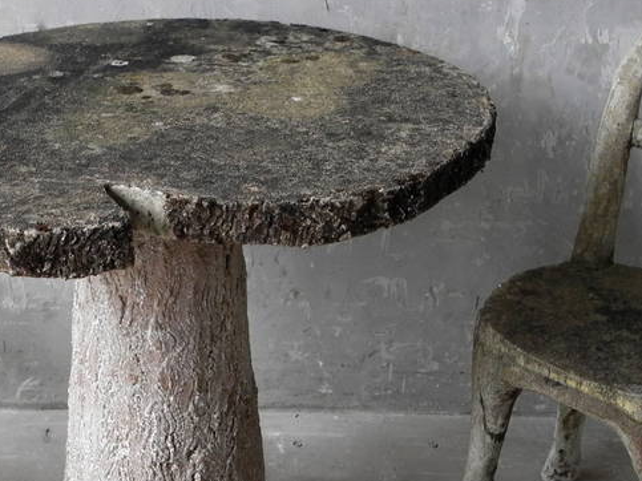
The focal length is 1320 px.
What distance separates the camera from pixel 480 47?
2780mm

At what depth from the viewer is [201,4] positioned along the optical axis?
107 inches

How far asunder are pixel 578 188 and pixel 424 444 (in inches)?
25.8

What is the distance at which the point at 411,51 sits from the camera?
2.32 metres

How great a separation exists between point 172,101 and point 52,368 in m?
1.16

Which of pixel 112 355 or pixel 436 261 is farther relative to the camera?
pixel 436 261

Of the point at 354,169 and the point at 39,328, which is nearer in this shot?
the point at 354,169

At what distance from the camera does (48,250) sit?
5.36ft

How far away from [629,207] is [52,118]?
1.45m

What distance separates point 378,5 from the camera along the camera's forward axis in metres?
2.73

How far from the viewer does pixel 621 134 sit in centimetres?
247

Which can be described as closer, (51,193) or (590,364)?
(51,193)

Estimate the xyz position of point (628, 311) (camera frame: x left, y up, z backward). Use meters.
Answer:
(-0.53, -0.13, -2.35)

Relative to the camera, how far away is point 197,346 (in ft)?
7.10

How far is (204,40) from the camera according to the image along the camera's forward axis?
7.78 ft

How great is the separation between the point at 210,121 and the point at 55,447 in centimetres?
120

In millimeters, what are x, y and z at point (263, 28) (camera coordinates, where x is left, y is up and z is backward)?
(107, 390, -2449)

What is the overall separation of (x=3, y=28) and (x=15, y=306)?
2.10 ft

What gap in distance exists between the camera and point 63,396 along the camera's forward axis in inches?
119

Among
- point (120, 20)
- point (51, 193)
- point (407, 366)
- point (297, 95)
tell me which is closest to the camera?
point (51, 193)

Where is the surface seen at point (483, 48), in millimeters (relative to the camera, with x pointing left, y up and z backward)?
(-329, 394, -2781)

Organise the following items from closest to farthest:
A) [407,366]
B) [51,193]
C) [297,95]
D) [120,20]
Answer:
[51,193]
[297,95]
[120,20]
[407,366]

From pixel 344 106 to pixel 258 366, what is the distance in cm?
112
